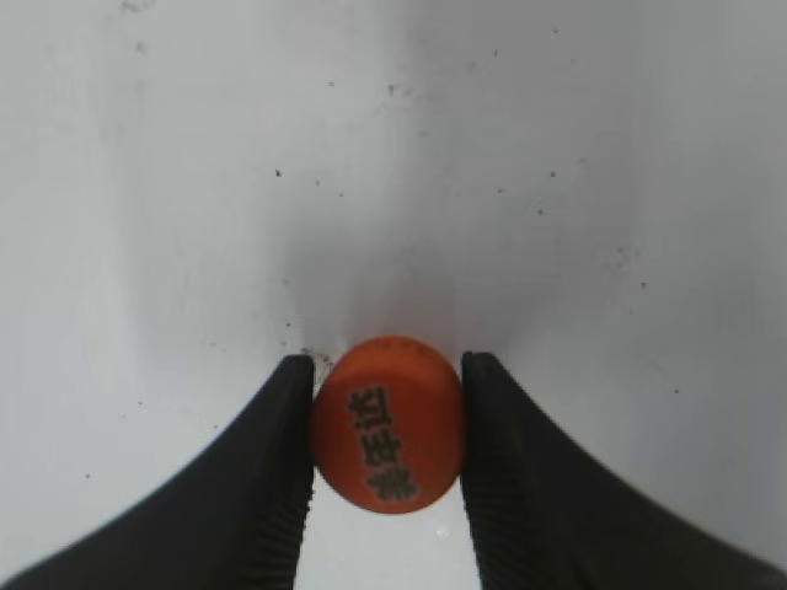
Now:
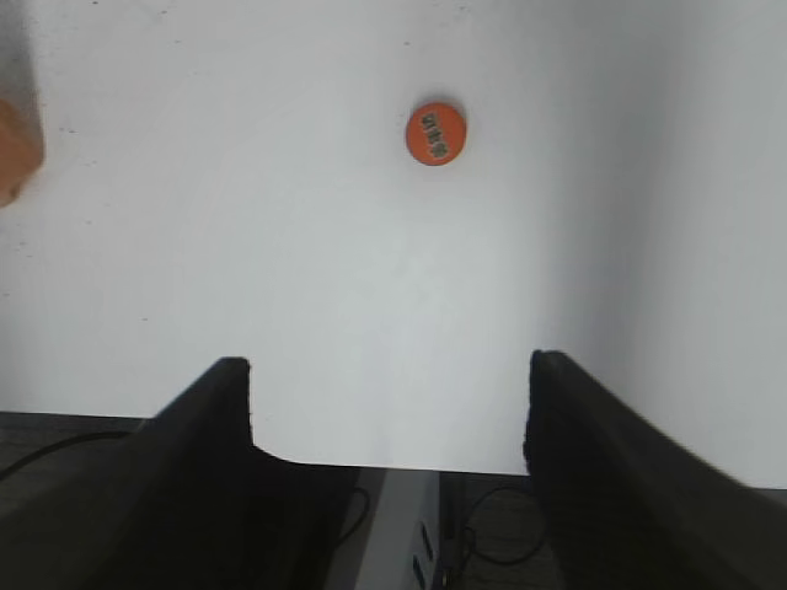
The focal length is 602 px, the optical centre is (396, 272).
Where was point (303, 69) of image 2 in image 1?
[56, 197]
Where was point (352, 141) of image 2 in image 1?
[186, 347]
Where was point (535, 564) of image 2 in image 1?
out of view
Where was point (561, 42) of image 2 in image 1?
[660, 92]
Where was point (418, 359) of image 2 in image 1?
out of view
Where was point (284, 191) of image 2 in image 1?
[56, 456]
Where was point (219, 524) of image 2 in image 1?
on the gripper
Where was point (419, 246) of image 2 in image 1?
[363, 561]
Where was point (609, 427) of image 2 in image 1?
on the gripper
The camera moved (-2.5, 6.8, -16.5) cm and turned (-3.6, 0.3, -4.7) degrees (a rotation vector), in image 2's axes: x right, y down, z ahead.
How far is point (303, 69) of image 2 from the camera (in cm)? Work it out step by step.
In image 1: (56, 197)
Lens distortion: small
Without the rotation = (56, 197) rotated by (3.6, -0.3, 4.7) degrees = (57, 130)
Parallax in x = 57 - 303 = -246 px
Pixels from centre = 57 - 396 = -339 px
Depth = (focal length * move right - pixels from centre * move ahead) / parallax = (602 * (-2.5) - (-339) * (-16.5)) / (-246) = (-1505 - 5593.5) / (-246) = -7098.5 / (-246) = 28.9 cm
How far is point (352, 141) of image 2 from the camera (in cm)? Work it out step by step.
In image 1: (186, 347)
Lens distortion: small
Without the rotation = (186, 347) rotated by (3.6, -0.3, 4.7) degrees = (180, 291)
Parallax in x = 180 - 352 = -172 px
Pixels from centre = 180 - 396 = -216 px
Depth = (focal length * move right - pixels from centre * move ahead) / parallax = (602 * (-2.5) - (-216) * (-16.5)) / (-172) = (-1505 - 3564) / (-172) = -5069 / (-172) = 29.5 cm
